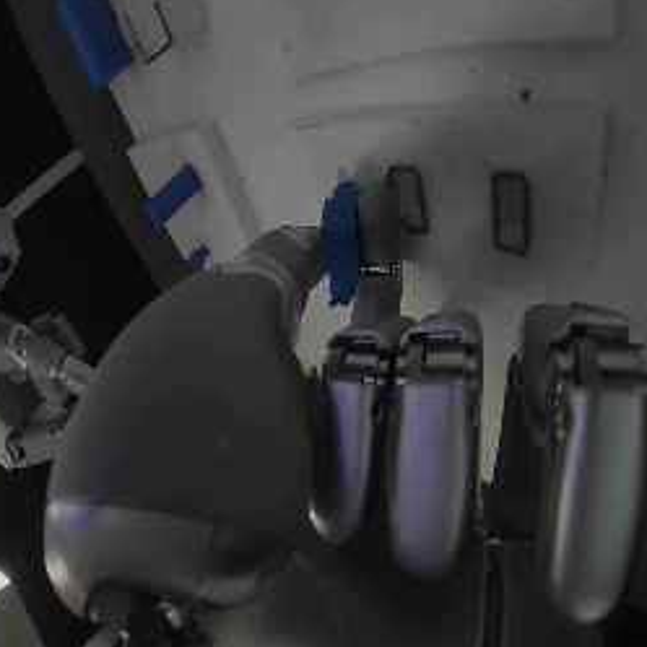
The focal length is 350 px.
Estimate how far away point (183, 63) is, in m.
0.169
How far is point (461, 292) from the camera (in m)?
0.128
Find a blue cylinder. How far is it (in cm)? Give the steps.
Pixel: (185, 183)
Edges: (150, 220), (195, 174)
Apparent size = sqrt((195 - 150)**2 + (220 - 174)**2) = 64 px
Real size ~ 3.4 cm
Distance = focal length * real size / apparent size = 350 * 3.4 / 64 = 18.6 cm
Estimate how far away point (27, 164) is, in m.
1.075
